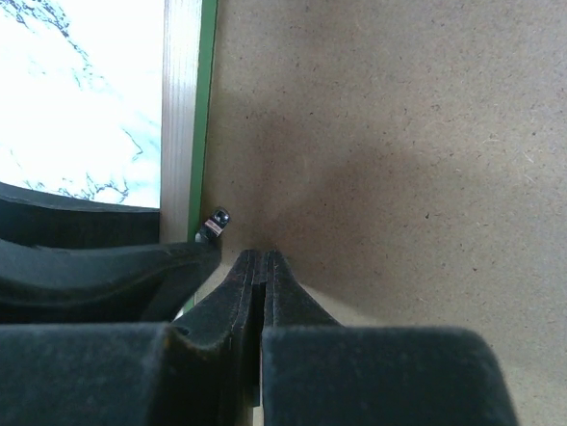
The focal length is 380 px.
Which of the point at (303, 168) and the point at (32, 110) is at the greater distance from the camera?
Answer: the point at (32, 110)
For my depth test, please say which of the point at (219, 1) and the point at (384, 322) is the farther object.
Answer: the point at (384, 322)
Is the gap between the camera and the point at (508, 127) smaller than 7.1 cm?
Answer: no
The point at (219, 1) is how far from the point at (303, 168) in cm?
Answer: 6.0 cm
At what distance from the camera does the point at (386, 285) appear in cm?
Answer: 13.5 cm
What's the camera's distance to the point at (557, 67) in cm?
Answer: 8.9 cm
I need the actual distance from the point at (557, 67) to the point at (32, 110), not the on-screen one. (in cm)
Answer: 23.2 cm
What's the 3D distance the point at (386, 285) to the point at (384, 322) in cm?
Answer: 1.6 cm
